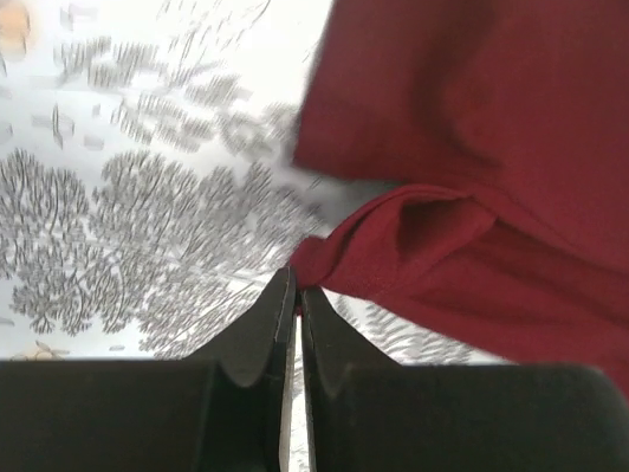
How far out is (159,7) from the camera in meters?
0.16

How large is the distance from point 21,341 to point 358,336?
0.16 m

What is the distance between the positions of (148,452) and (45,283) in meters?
0.18

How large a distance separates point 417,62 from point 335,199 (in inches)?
2.73

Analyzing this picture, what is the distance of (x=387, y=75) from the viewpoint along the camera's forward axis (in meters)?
0.20

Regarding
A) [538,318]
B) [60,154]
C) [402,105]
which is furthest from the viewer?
[538,318]

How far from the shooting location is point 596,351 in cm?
31.9

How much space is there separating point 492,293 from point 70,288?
0.22 meters

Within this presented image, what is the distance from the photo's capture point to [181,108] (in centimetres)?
17.3

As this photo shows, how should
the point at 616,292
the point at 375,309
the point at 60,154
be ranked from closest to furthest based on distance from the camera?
the point at 60,154 < the point at 375,309 < the point at 616,292

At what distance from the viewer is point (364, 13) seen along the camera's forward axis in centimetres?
18.4

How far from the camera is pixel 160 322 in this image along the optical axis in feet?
0.67

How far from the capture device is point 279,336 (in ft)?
0.30

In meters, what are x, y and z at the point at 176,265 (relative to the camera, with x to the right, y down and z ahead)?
(-0.059, 0.013, 0.197)

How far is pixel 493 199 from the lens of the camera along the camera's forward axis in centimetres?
23.4

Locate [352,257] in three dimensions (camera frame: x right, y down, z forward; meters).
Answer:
(0.016, 0.009, 0.201)

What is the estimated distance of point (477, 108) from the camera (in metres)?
0.21

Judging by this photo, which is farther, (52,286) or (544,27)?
(544,27)

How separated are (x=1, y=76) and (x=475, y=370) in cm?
17.3

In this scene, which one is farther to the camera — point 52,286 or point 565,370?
point 52,286

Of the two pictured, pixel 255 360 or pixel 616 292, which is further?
pixel 616 292

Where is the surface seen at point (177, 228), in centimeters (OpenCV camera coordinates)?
(-5.7, -0.3, 19.1)

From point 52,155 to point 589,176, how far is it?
0.903ft
